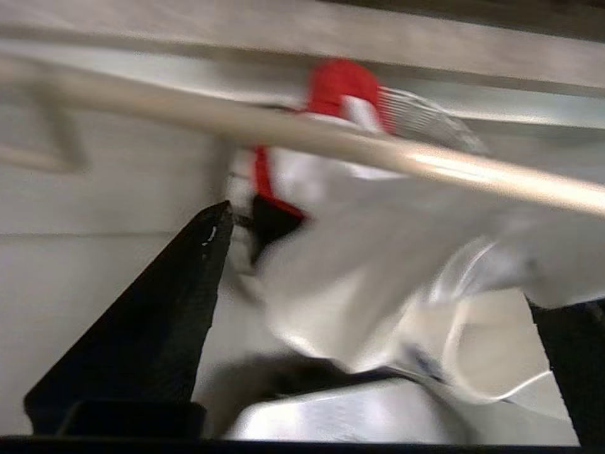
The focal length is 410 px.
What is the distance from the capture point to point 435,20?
0.685 metres

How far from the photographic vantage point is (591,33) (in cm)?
72.7

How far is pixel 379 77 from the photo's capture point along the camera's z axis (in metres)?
0.695

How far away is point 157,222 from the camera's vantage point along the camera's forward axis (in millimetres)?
780

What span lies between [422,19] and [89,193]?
661mm

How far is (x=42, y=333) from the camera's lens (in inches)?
27.93

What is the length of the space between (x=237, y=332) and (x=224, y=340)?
0.086 feet

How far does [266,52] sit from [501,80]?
419 millimetres

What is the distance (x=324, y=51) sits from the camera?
2.106ft

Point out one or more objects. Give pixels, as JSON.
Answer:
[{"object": "hanger bar", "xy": [372, 151]}]

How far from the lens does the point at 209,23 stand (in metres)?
0.614

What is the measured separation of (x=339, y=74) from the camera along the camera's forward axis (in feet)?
1.747

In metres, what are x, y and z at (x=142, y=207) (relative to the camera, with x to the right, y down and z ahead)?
(-0.293, -0.037, 0.781)

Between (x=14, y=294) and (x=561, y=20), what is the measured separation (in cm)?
105.4

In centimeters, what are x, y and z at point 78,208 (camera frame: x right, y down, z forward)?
(-39.6, -3.3, 76.3)
